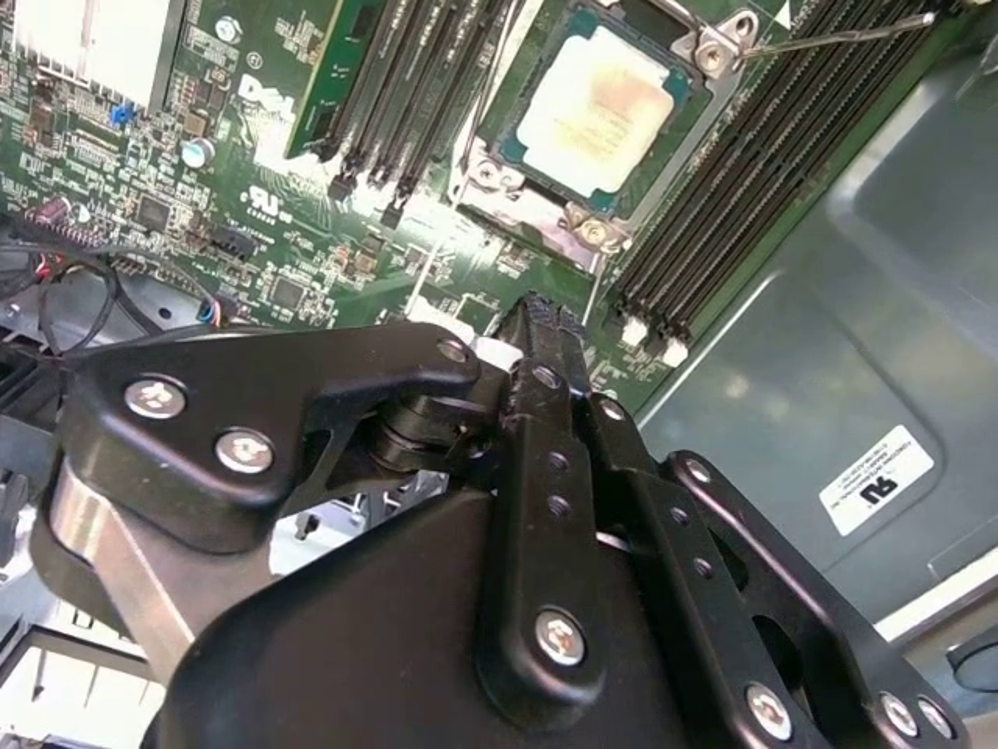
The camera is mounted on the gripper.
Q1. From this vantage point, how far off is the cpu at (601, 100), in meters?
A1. 0.206 m

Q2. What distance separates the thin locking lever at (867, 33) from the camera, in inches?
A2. 7.7 in

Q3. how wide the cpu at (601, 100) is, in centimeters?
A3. 4.4 cm

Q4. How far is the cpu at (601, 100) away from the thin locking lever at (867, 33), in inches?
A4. 3.4 in

